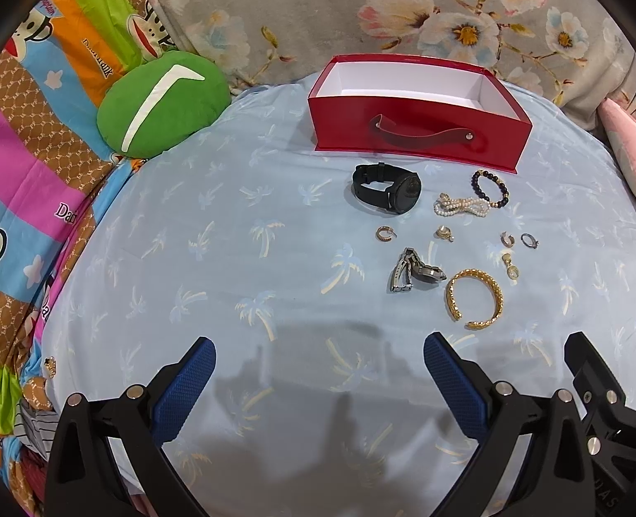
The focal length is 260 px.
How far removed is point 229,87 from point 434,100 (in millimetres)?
540

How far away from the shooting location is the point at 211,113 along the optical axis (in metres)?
0.543

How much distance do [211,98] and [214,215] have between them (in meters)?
0.436

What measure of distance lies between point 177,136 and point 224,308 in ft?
1.639

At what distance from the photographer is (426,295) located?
0.215 meters

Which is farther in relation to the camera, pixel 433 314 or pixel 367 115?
pixel 367 115

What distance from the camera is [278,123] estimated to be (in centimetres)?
44.8

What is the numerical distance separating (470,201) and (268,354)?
10.45 inches

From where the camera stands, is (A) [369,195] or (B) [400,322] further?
(A) [369,195]

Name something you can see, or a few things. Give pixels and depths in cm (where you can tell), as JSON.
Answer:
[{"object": "gold bangle", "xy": [475, 297]}, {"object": "pearl strand", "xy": [462, 206]}, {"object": "colourful cartoon cover", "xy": [32, 159]}, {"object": "black watch", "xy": [386, 194], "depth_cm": 25.2}, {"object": "open red box", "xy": [417, 130], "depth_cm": 29.9}, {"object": "green round cushion", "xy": [160, 101], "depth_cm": 44.0}]

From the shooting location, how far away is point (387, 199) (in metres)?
0.256

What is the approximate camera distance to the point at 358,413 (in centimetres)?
16.8

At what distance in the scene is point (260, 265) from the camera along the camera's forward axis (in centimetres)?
26.1

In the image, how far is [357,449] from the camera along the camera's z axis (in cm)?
15.2

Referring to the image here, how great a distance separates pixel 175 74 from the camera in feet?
1.448

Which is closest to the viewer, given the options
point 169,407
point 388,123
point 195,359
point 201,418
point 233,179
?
point 169,407

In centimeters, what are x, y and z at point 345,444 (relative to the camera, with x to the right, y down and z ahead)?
(2.1, 14.1, 15.5)

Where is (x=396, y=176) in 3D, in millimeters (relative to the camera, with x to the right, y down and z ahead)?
(95, -100, 288)
